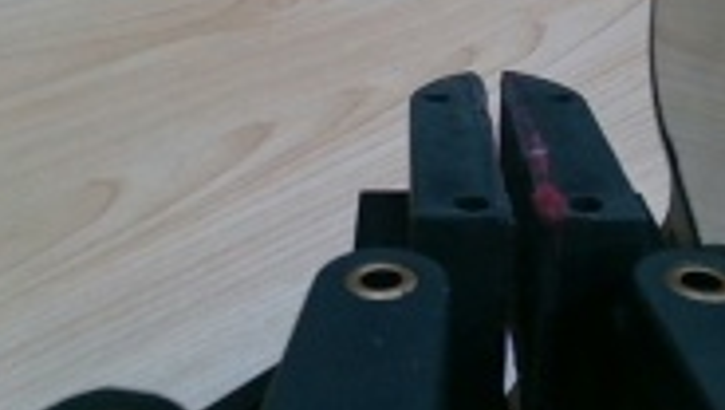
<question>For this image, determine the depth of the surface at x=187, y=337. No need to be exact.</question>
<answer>9 inches.</answer>
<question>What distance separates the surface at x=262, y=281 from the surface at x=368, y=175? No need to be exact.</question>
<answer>2 inches.</answer>
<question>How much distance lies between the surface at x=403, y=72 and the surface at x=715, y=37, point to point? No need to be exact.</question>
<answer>7 inches.</answer>
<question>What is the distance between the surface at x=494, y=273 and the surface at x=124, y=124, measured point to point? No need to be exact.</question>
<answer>8 inches.</answer>
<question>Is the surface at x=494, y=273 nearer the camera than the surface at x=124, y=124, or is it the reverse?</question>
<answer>The surface at x=494, y=273.</answer>
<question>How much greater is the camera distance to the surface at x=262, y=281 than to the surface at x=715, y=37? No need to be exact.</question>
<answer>5 inches.</answer>
